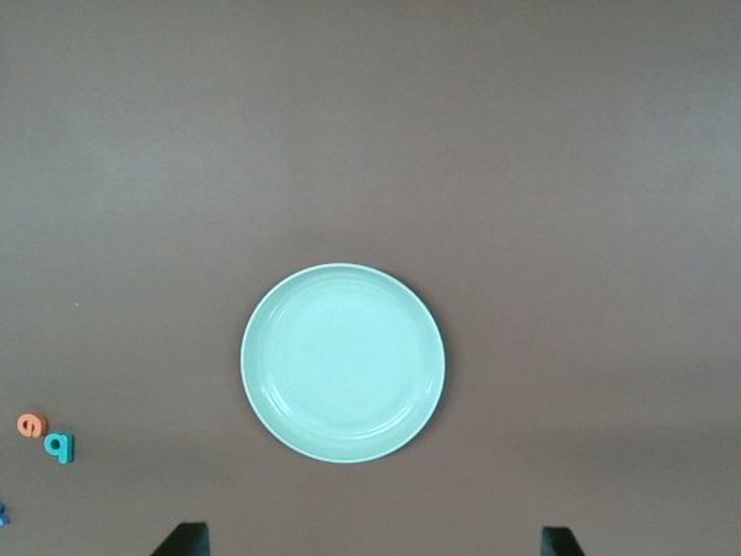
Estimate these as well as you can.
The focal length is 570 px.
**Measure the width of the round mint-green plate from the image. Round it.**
8 inches

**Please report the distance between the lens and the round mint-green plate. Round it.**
22 inches

